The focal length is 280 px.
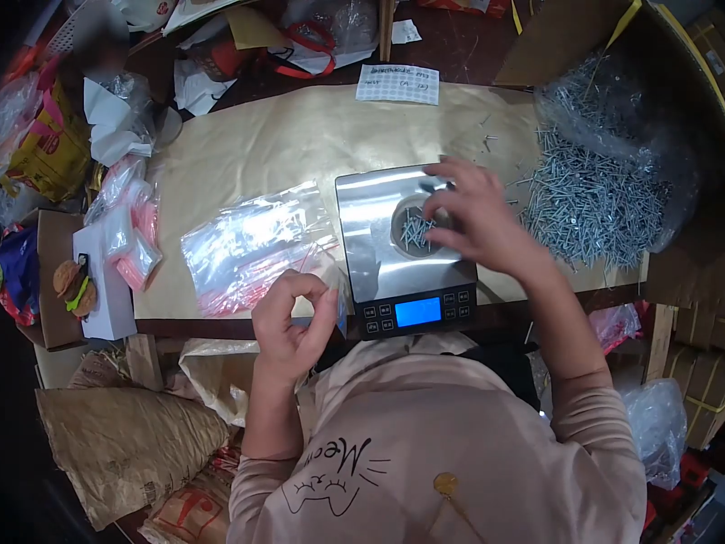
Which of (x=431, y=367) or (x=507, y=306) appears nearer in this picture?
(x=431, y=367)

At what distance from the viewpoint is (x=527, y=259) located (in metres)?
0.231

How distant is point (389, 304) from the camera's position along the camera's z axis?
36.0 cm

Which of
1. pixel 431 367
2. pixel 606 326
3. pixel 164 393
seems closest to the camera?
pixel 431 367

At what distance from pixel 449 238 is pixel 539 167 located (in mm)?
243

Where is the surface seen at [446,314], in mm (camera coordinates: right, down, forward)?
(114, 57, 362)

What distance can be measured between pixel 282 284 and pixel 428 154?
0.941 feet

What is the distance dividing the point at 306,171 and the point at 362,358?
279 millimetres

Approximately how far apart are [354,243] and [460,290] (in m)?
0.152

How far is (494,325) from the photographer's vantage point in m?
0.393

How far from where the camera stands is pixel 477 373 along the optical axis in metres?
0.327

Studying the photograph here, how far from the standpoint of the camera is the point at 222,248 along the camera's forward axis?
1.218ft

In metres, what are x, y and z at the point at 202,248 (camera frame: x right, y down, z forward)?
(-0.243, -0.035, 0.373)

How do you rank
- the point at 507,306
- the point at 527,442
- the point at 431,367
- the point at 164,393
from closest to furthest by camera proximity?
the point at 527,442
the point at 431,367
the point at 507,306
the point at 164,393

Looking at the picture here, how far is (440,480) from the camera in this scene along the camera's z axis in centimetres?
16.7

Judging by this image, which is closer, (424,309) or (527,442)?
(527,442)

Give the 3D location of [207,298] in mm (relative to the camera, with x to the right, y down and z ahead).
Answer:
(-236, 39, 373)

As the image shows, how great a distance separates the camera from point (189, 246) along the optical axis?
0.376 meters

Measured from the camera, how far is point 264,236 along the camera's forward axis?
1.219 ft

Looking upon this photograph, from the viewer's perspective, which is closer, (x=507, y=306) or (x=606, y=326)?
(x=507, y=306)

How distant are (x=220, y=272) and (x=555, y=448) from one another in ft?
1.476

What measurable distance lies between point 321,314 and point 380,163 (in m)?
0.243

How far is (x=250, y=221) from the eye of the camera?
0.372 m
